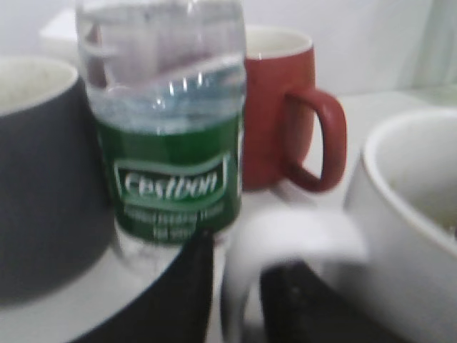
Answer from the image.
Could you work out how far sideways the hand needs to shift to line up with the handle at pixel (275, 244) (inches)? Answer: Right 0.5 inches
on the wrist cam picture how far up or down is the handle at pixel (275, 244) from where the fingers aim
Give it in inches. Answer: Up 0.5 inches
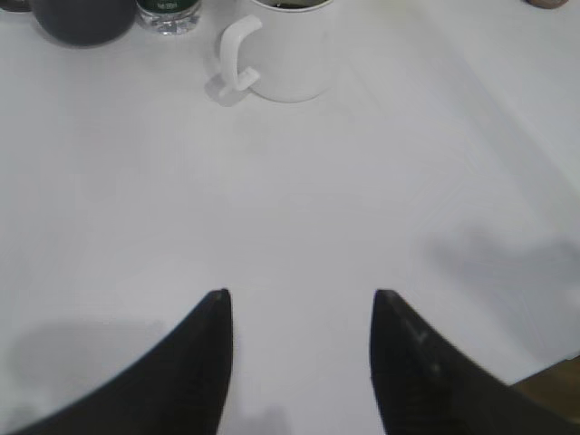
Could you work out how far sideways the hand needs to shift to line up with the handle at pixel (234, 35) (inches)? Answer: Left 1.7 inches
on the wrist cam picture how far up or down is the white cup from where the fingers aim
Give it in inches. Answer: Up 2.3 inches
